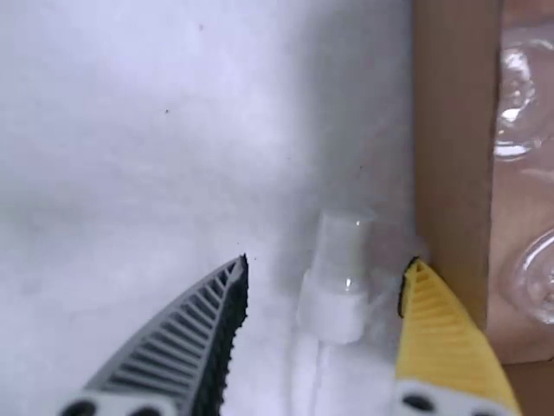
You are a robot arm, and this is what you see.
| the spot at (x=361, y=113) or the spot at (x=479, y=28) farther away | The spot at (x=361, y=113) |
| real distance the spot at (x=28, y=159) to the spot at (x=479, y=28) | 0.129 m |
| distance camera to the spot at (x=145, y=247) | 0.135 m |
